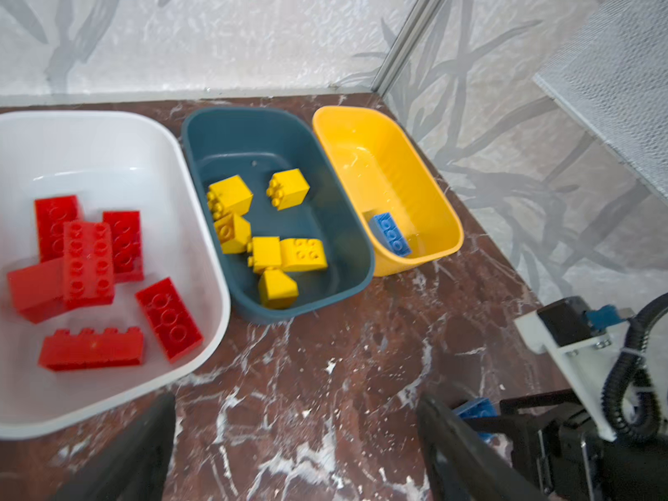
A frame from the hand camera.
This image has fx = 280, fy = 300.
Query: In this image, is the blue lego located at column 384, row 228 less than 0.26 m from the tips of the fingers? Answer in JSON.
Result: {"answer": false}
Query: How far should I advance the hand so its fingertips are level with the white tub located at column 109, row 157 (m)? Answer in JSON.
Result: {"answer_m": 0.249}
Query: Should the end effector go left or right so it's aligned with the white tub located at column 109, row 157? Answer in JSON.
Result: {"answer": "left"}
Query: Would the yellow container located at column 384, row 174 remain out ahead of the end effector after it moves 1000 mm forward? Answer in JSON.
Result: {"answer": false}
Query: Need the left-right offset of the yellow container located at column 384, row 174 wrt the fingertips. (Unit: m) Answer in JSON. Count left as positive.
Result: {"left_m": -0.157}
